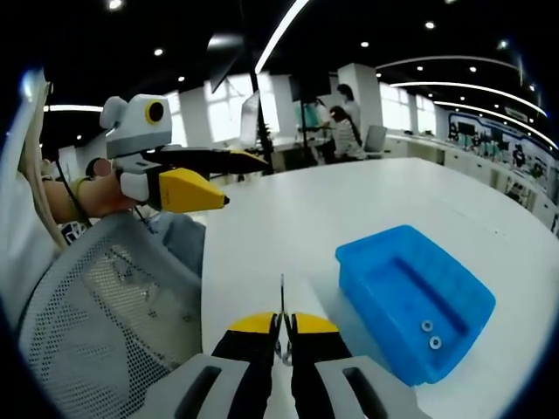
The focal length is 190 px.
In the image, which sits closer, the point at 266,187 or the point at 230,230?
the point at 230,230

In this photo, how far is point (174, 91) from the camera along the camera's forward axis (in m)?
2.849

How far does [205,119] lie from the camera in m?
3.402

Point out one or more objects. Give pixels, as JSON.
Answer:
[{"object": "mesh chair", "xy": [114, 298]}, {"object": "tweezers", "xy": [281, 298]}]

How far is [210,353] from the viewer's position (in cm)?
14.3

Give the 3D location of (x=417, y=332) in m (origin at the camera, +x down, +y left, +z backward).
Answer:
(0.110, -0.138, -0.124)

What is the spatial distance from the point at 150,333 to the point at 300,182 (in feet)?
1.813

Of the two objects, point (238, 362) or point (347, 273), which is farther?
point (347, 273)

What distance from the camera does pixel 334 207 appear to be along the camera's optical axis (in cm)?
39.3

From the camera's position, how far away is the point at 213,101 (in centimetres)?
326.8

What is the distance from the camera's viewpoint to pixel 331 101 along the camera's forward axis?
369.6 cm

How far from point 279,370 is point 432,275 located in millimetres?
200

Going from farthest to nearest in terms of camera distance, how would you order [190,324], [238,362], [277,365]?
[190,324] → [277,365] → [238,362]

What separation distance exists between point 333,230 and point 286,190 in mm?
245

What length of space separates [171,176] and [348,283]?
186mm

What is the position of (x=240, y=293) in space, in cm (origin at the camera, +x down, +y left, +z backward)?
(8.8, 5.2, -21.7)

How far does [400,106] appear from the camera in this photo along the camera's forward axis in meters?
3.765

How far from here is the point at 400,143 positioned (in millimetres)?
2402
